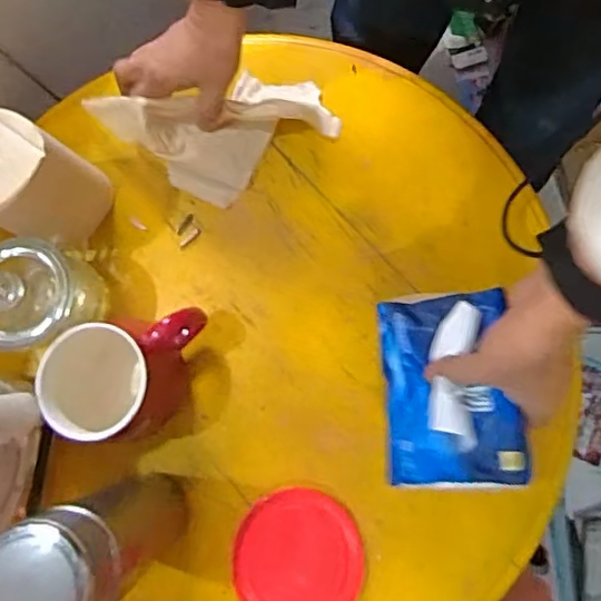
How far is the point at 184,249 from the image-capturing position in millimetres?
597

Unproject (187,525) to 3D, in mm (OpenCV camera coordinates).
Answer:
(-89, 175, 564)

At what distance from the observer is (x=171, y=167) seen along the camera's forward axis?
0.578 meters

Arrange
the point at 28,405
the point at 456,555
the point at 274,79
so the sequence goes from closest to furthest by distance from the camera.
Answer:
1. the point at 28,405
2. the point at 456,555
3. the point at 274,79

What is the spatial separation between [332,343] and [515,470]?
7.38 inches

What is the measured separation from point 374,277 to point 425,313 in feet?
0.296

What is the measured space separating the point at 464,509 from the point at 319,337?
18.0 cm

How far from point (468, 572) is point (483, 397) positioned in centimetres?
16.6

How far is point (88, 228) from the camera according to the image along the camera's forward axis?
1.900 feet

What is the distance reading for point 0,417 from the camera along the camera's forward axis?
46.8cm

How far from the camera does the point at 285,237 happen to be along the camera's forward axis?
1.942 feet

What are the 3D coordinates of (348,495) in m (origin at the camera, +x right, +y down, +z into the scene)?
(0.042, 0.153, 0.561)

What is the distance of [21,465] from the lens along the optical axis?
1.766 feet

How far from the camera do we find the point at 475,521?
1.798 feet

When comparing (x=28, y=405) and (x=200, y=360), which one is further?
(x=200, y=360)

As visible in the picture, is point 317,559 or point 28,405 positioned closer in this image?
point 28,405

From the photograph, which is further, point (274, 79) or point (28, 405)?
point (274, 79)

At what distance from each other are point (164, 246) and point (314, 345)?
16.9cm

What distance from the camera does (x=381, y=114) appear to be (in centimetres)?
59.8

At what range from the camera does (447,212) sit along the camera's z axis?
0.580m

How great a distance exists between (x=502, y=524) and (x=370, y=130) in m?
0.357

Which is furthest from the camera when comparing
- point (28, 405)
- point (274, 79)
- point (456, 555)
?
point (274, 79)

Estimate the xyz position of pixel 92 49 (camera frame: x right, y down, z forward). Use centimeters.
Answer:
(-25.4, -31.0, 75.2)
